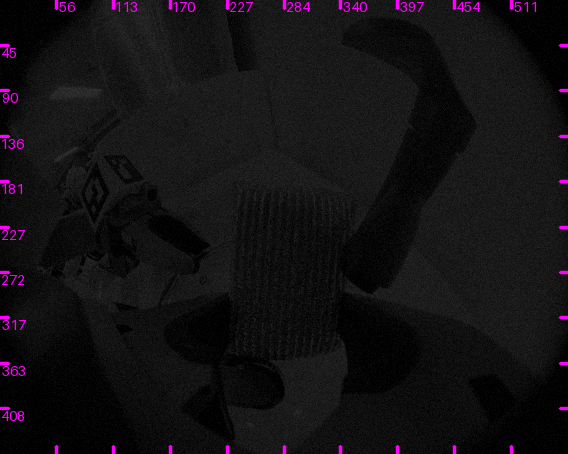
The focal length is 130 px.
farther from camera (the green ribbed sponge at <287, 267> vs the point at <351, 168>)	point at <351, 168>
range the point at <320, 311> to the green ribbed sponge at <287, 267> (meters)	0.036
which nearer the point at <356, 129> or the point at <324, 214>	point at <324, 214>
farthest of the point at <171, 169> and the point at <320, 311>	point at <171, 169>
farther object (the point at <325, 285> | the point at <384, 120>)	point at <384, 120>
